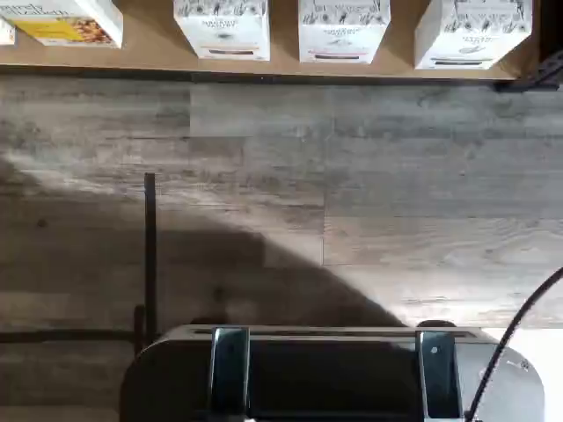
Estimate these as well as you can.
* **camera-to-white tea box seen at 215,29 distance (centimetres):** 75.5
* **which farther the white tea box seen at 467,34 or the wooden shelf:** wooden shelf
